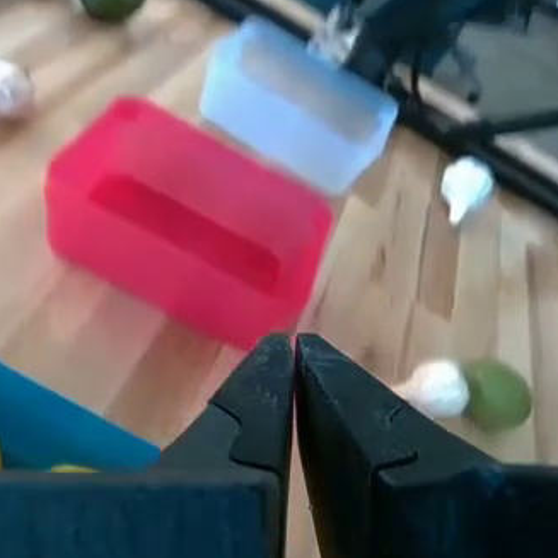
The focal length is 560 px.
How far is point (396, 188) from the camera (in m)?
0.62
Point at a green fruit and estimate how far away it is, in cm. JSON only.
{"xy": [502, 400], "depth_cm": 41.3}
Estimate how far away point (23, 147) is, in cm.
43.1
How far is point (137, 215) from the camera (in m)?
0.43
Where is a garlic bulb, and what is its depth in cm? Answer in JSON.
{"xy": [0, 91], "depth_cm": 41.5}
